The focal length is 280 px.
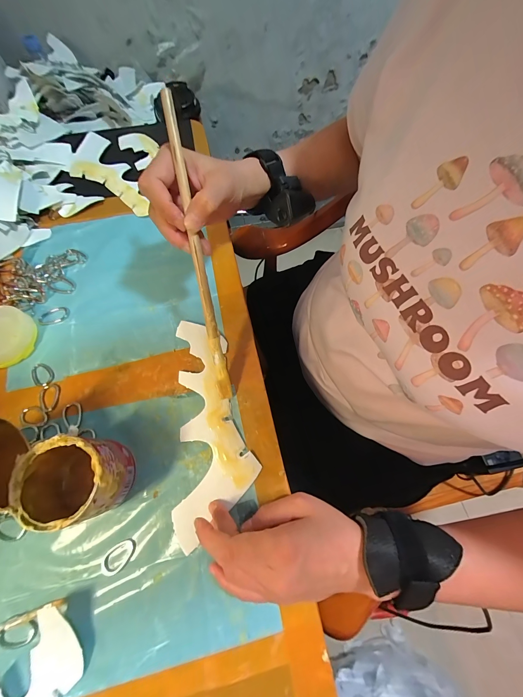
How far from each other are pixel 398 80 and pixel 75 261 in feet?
1.287

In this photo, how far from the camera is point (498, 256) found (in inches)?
6.57

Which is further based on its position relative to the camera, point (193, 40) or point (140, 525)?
point (193, 40)

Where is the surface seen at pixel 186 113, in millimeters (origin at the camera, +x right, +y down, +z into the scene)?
(-153, -479, 561)

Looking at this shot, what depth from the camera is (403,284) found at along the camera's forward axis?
0.207 metres

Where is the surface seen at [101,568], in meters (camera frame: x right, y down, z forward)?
(-0.139, 0.192, 0.239)

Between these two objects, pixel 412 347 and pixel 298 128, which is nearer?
pixel 412 347

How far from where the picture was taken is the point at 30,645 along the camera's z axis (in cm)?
21.9

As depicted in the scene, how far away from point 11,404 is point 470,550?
45.7cm

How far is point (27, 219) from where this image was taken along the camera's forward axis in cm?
37.5

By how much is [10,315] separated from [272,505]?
0.342 meters

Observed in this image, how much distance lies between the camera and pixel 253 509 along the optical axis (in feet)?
0.863

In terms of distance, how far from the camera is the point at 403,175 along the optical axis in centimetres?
20.3

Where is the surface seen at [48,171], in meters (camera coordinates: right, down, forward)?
(-0.326, -0.271, 0.420)

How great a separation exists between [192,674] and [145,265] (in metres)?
0.415

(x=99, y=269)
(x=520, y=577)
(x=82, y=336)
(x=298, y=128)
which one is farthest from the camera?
(x=298, y=128)

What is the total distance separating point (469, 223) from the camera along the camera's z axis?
177 millimetres

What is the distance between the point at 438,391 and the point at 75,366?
1.168ft

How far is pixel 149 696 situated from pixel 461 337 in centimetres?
35.4

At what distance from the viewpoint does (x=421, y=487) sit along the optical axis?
43.7 centimetres

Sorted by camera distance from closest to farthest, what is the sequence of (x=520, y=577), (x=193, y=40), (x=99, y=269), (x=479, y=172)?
(x=479, y=172)
(x=520, y=577)
(x=99, y=269)
(x=193, y=40)

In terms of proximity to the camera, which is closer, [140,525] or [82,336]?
[140,525]

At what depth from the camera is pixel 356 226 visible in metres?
0.235
